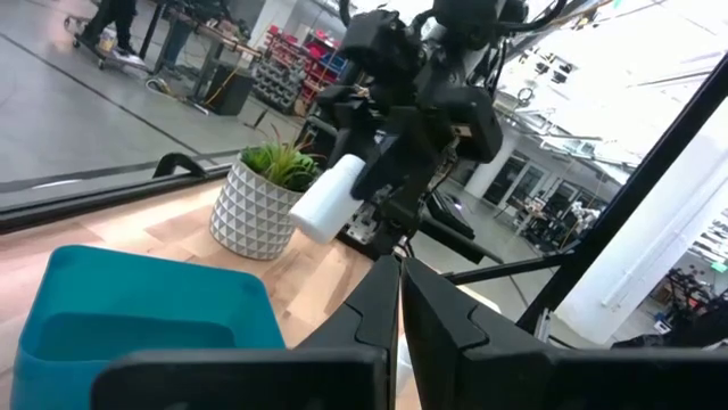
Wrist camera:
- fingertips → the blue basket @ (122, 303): 0.375 meters
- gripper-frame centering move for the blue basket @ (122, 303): 0.259 meters to the left; 0.162 meters down
